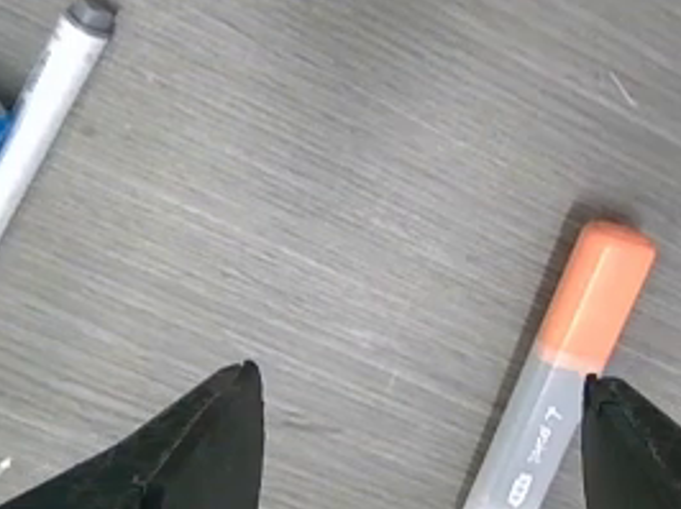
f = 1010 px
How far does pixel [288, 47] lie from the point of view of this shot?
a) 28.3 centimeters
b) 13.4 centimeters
a
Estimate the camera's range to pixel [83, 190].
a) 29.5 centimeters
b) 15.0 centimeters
a
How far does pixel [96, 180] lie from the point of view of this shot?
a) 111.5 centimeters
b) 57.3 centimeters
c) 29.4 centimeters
c
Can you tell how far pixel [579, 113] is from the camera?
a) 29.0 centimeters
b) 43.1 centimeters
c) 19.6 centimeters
a
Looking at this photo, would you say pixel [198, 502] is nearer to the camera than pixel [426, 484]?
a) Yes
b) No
a
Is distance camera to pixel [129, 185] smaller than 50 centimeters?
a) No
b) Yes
b
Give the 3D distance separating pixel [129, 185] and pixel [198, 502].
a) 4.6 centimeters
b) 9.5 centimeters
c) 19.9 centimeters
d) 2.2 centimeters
c
